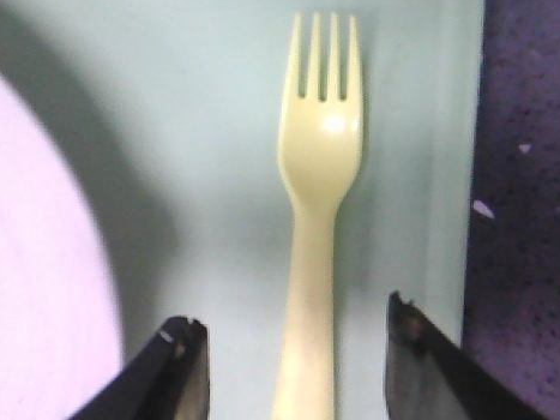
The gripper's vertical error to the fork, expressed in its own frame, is 28 millimeters up.
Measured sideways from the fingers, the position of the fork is 9 millimeters to the right.
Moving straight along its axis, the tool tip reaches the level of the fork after 80 millimeters.
